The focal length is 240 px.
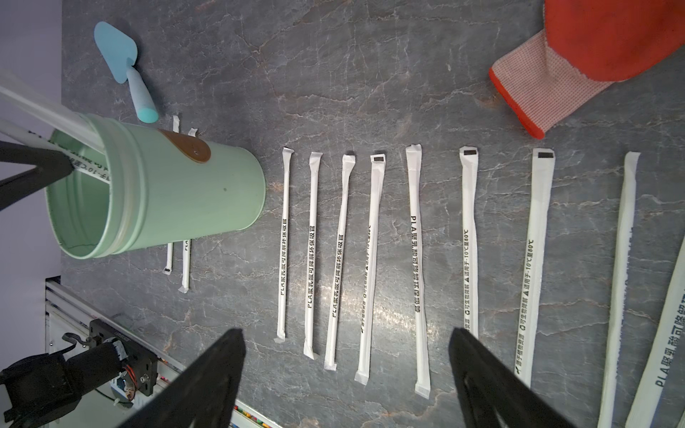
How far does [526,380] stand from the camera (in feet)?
0.683

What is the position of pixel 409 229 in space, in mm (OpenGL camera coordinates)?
(66, -20, -242)

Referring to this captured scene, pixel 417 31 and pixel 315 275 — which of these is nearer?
pixel 417 31

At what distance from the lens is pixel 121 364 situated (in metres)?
0.433

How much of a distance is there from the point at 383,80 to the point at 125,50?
1.434ft

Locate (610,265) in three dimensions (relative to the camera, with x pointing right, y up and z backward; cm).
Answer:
(20.6, -4.2, -18.6)

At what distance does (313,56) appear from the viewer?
27.3 cm

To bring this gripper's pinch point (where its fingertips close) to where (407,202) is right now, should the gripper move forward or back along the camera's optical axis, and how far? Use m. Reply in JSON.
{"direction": "forward", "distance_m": 0.146}

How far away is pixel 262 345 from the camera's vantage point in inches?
12.69

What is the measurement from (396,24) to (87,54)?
1.918 ft

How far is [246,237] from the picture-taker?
0.323 metres

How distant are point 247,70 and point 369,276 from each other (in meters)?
0.284

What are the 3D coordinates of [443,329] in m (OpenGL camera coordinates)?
(0.097, -0.110, -0.234)

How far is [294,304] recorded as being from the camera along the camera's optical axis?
299mm

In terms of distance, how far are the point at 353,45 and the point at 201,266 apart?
34.6cm

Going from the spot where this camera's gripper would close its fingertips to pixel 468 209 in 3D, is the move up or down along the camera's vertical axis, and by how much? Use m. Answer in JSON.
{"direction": "up", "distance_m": 0.050}

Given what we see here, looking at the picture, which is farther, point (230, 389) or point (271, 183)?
point (271, 183)

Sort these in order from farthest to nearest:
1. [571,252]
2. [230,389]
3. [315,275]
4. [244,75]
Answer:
[244,75], [315,275], [571,252], [230,389]

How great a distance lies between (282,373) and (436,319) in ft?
0.694

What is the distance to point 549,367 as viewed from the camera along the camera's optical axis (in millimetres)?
203

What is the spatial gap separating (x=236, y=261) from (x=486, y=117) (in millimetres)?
333

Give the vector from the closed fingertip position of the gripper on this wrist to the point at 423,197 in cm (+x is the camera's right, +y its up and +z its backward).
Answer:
(7.7, 6.0, -14.0)

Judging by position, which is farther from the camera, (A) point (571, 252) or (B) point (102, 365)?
(B) point (102, 365)

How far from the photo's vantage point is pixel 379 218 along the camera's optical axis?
0.830 feet

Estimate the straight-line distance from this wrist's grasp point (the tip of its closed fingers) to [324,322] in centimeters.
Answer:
20.4

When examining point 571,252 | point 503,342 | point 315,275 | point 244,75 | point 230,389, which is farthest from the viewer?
point 244,75

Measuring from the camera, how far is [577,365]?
196 mm
